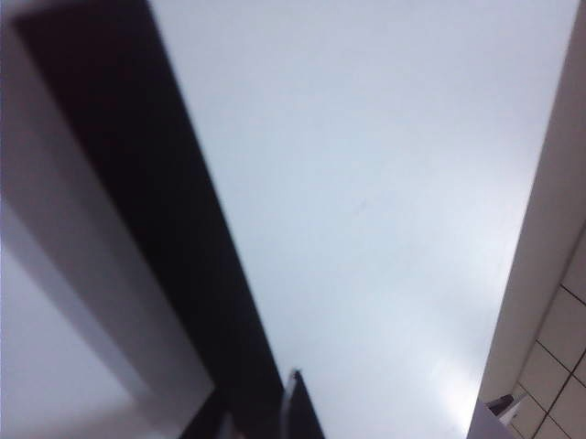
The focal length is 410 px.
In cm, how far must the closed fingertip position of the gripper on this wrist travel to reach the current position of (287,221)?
4.7

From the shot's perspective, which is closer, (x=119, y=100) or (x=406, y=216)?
(x=119, y=100)

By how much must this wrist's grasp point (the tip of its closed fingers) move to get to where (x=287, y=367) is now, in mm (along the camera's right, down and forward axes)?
(5, 16, 58)

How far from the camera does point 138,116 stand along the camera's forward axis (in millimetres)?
97

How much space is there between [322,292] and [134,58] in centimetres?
9.1

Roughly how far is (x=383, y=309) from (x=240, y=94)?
0.11 metres

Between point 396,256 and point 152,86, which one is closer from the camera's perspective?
point 152,86

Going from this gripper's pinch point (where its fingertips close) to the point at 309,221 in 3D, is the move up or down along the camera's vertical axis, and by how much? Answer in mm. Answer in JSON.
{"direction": "up", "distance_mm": 38}

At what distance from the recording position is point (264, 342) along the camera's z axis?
137mm

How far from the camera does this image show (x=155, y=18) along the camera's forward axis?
8.9 cm

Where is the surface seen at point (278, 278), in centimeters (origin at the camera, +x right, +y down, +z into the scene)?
(-0.7, 1.8, 13.0)

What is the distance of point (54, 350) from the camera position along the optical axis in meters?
0.13

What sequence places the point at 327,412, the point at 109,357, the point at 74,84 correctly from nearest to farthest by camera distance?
1. the point at 74,84
2. the point at 109,357
3. the point at 327,412

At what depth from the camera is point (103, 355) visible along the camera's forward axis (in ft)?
0.44

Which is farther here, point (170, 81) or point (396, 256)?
point (396, 256)

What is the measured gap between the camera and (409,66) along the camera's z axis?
11.8 cm

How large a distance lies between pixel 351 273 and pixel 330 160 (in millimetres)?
47

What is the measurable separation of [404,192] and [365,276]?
0.03 meters

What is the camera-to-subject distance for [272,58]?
0.326 ft

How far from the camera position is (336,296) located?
14.9 cm

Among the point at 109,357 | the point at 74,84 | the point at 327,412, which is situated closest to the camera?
the point at 74,84

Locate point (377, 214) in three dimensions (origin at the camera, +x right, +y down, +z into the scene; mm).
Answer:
(26, -2, 140)

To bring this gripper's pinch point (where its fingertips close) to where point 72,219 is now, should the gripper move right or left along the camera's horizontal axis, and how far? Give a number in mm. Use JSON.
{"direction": "left", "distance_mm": 51}

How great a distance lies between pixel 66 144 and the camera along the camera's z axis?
3.96 inches

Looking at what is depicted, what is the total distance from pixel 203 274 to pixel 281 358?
0.164ft

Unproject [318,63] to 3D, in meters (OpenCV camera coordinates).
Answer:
(0.004, -0.040, 0.105)
